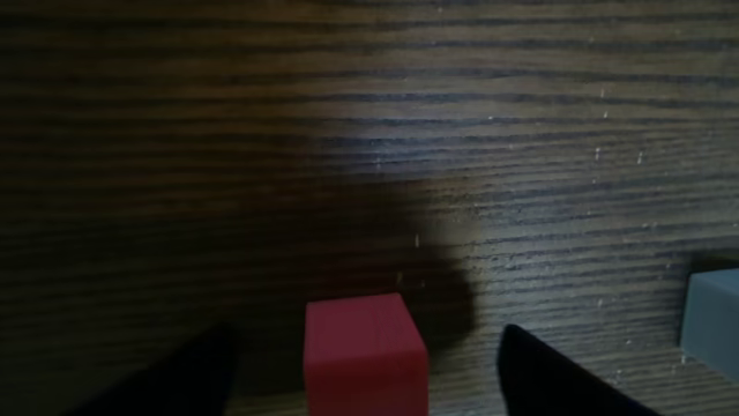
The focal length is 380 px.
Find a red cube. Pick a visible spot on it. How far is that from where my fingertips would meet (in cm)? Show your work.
Where the fingertips would meet: pixel (362, 347), depth ≈ 9.6 cm
Red cube: pixel (365, 358), depth ≈ 7.4 cm
Ahead = object depth − fingertip depth = 7.4 − 9.6 = -2.2 cm
Right of the fingertips ≈ 0.1 cm
Down from the fingertips ≈ -0.6 cm
Straight-line distance = √(ahead² + right² + down²) = √((-2.2)² + 0.1² + (-0.6)²) = 2.3 cm
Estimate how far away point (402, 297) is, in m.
0.10
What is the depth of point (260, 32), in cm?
8.7
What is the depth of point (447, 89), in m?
0.09
